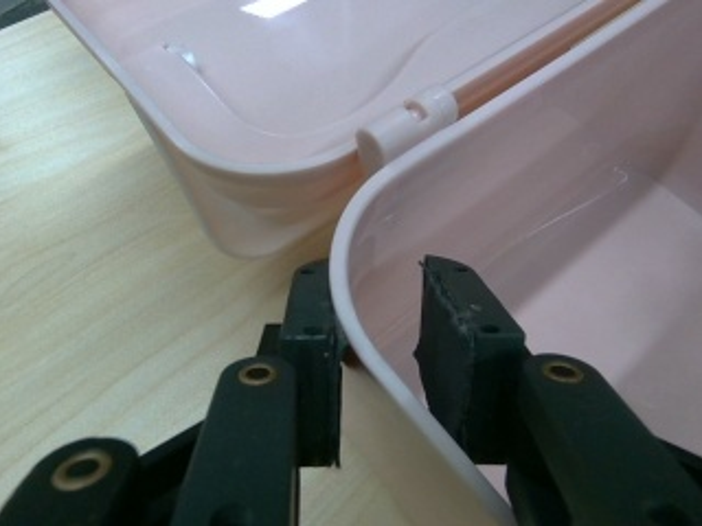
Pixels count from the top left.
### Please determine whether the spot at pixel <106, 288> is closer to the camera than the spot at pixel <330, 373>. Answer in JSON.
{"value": false}

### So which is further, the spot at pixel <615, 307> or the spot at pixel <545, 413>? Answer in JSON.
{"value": "spot at pixel <615, 307>"}

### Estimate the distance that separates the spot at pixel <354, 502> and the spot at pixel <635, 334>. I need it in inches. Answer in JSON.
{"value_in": 5.7}

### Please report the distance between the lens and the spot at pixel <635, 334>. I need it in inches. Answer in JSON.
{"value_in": 8.5}

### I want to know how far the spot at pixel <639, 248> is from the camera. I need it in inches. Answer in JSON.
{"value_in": 9.3}

